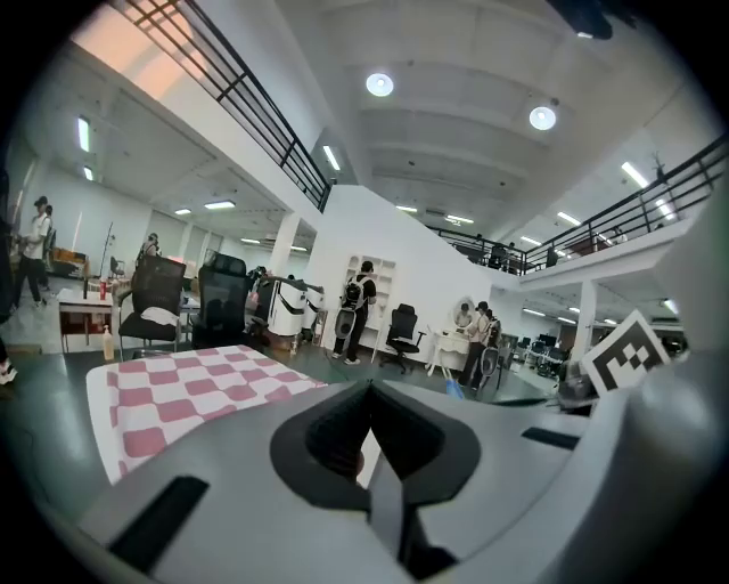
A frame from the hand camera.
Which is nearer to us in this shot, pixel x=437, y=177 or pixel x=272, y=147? Pixel x=272, y=147
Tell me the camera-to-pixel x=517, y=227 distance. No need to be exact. Approx. 474 centimetres
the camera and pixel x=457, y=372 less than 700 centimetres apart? Yes
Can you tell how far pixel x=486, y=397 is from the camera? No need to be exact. Approx. 207 centimetres
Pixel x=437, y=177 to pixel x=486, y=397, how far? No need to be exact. Approx. 654 centimetres
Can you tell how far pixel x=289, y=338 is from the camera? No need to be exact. Approx. 238 centimetres
